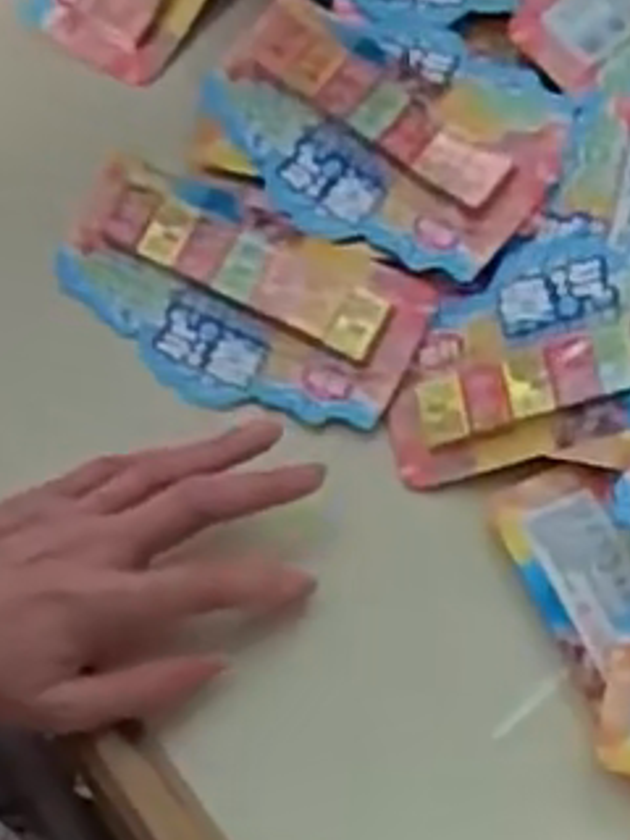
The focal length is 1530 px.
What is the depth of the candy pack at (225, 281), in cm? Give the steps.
Edge pixels: (77, 233), (401, 385)
Actual span ~ 14.1 cm
Span in pixels = sqrt((401 - 77)**2 + (385 - 233)**2) = 358 px
Depth = focal length * actual span / span in pixels = 1530 * 14.1 / 358 = 60.3 cm
